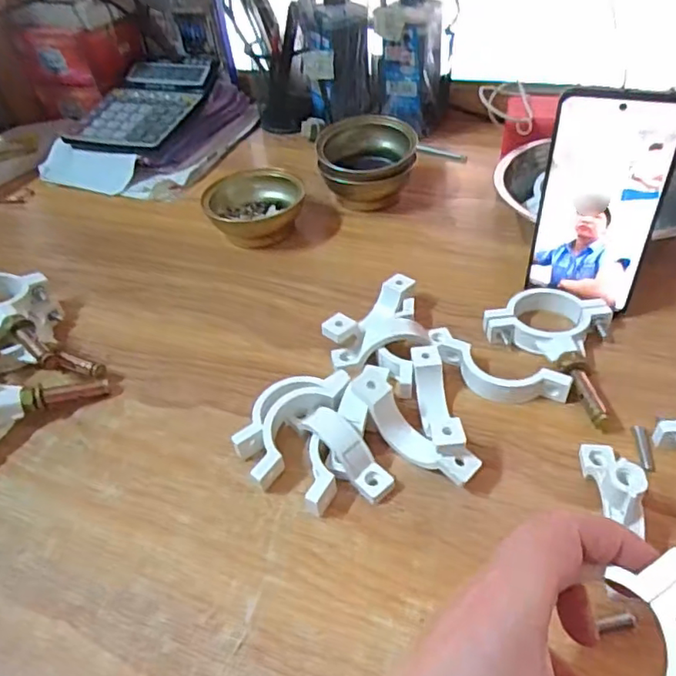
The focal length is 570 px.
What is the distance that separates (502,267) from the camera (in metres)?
0.495

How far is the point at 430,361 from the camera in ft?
1.271

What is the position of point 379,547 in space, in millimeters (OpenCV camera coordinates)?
(23, 116, 316)

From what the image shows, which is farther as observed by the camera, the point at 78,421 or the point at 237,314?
the point at 237,314

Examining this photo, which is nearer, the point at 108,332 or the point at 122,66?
the point at 108,332

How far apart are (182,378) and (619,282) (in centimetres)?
32.8

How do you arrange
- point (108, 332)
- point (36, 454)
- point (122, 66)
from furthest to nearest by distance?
point (122, 66), point (108, 332), point (36, 454)

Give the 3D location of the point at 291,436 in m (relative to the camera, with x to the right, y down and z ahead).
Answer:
(-0.031, 0.065, 0.375)

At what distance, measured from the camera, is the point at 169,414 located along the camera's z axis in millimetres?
398

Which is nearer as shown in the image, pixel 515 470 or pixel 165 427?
pixel 515 470

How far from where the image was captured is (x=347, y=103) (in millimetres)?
691

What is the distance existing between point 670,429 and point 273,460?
237 millimetres

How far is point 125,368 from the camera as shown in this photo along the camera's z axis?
44.0 cm

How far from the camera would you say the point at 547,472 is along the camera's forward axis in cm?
34.4

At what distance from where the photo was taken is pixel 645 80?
61.9cm

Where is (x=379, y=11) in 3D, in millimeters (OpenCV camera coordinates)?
(47, -364, 636)

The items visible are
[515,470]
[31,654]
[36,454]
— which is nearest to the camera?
[31,654]

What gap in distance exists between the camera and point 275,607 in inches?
11.76

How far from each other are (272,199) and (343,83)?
0.202 metres

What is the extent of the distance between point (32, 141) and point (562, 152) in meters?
0.641

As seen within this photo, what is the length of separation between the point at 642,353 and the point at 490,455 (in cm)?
14.6

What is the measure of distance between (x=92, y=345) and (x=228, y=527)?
21.2cm

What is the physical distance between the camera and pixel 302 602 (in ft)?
0.982
